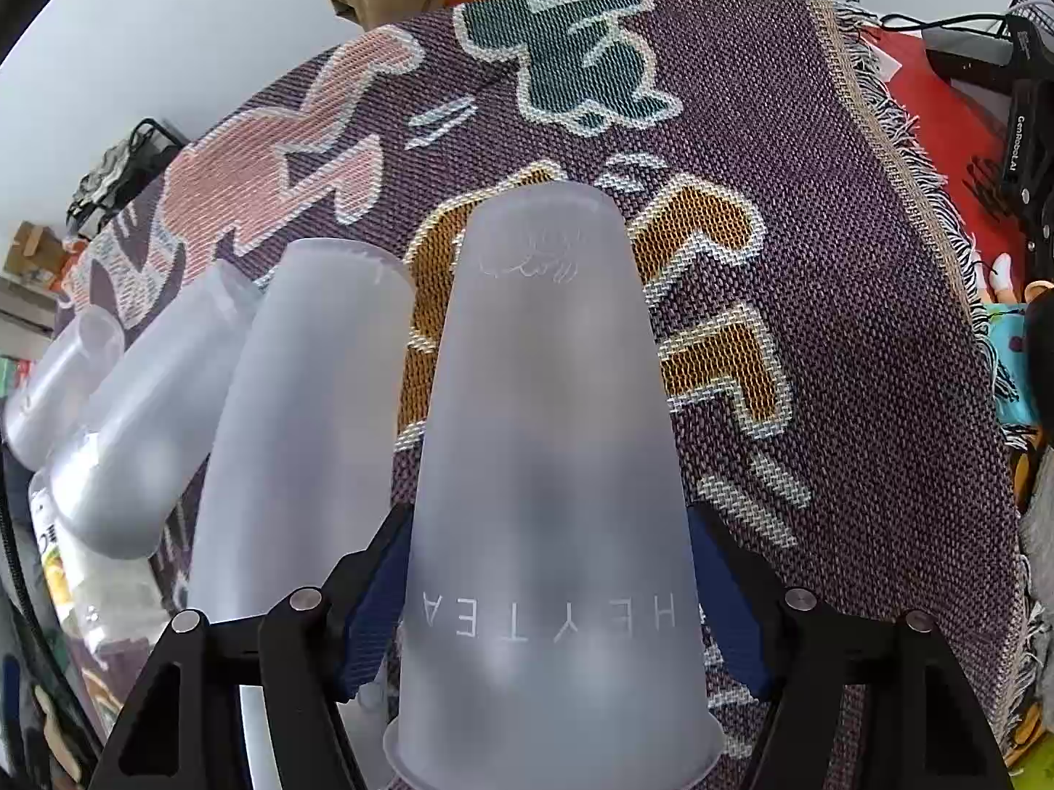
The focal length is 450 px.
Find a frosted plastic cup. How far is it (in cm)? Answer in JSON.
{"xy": [552, 653], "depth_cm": 7.4}
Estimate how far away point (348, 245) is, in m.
0.133
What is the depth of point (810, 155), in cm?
16.0
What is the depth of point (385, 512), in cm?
13.8
